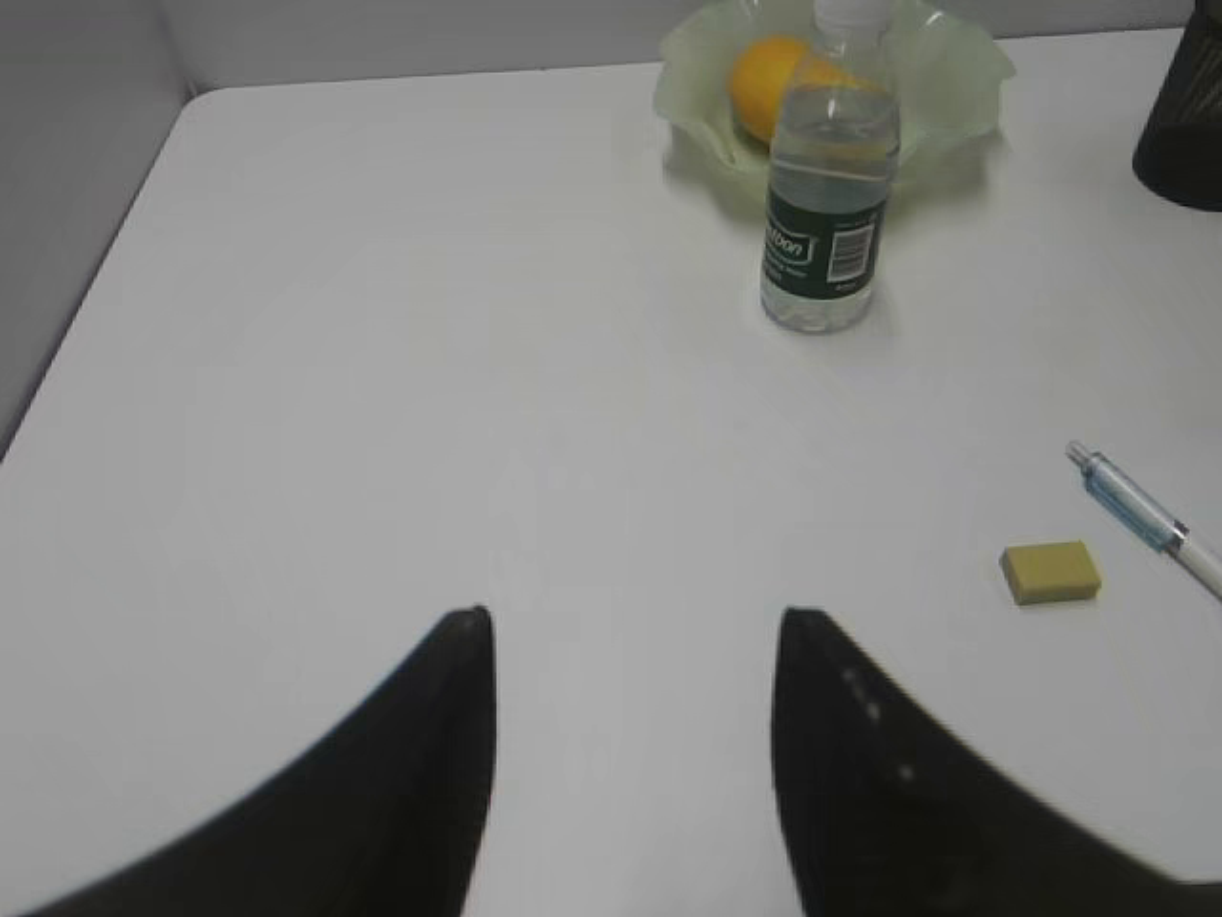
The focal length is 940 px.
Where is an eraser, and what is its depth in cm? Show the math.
Position in the image: (1051, 570)
Edge pixels: (1048, 542), (1054, 603)
Apparent span = √((1054 − 1048)² + (603 − 542)²) = 61 px
Actual span ≈ 2.5 cm
Distance from the camera = focal length × actual span / apparent span = 940 × 2.5 / 61 = 38.5 cm
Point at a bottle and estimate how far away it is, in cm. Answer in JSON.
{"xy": [825, 213], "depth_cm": 43.7}
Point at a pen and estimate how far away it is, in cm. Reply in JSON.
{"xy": [1146, 522], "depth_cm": 40.0}
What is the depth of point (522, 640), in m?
0.385
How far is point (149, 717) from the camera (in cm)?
37.1
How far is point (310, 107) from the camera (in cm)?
66.9
